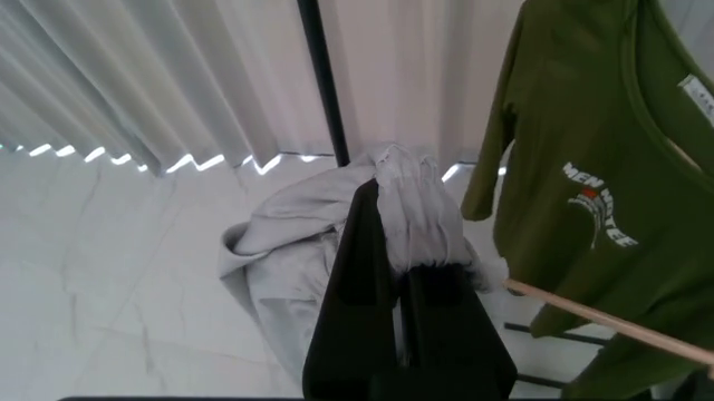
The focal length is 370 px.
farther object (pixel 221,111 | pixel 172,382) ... pixel 221,111
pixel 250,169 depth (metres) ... 1.68
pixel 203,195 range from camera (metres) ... 1.63
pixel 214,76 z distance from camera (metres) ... 1.30
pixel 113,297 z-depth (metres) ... 1.37
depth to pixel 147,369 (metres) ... 1.19
